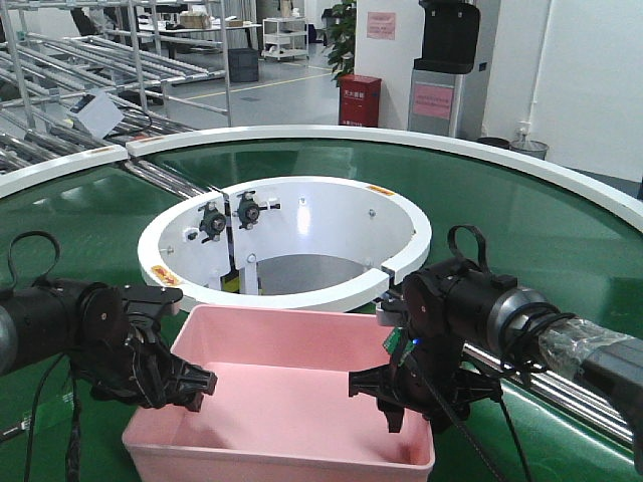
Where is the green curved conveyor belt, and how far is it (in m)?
(554, 238), 1.135 m
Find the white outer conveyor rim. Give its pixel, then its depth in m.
(617, 195), 1.244 m
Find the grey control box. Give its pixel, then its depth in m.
(97, 108), 1.966 m
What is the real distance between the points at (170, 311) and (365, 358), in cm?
30.4
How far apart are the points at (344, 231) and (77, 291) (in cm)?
101.2
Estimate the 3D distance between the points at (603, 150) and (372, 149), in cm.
226.4
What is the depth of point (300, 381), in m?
0.724
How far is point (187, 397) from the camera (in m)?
0.532
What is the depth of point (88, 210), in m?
1.292
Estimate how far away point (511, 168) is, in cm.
153.7
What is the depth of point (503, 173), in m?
1.552
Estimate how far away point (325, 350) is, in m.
0.725
